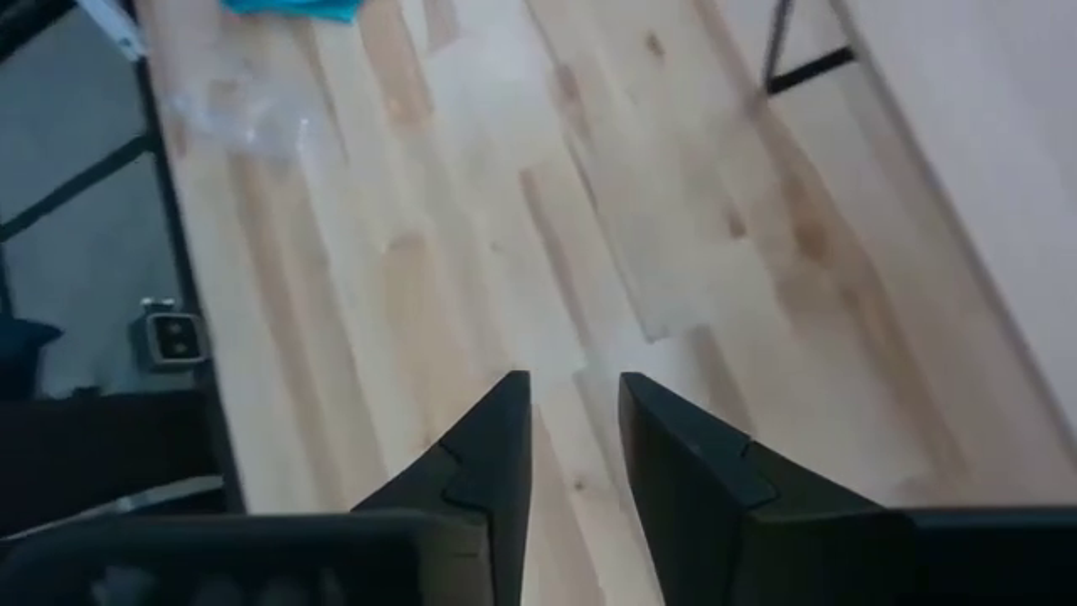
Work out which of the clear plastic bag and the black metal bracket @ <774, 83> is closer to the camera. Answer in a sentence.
Measured from the camera, the closer of the clear plastic bag and the black metal bracket @ <774, 83> is the black metal bracket.
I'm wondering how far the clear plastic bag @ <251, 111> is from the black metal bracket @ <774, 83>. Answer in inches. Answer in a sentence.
The actual distance between the black metal bracket @ <774, 83> and the clear plastic bag @ <251, 111> is close to 17.6 inches.
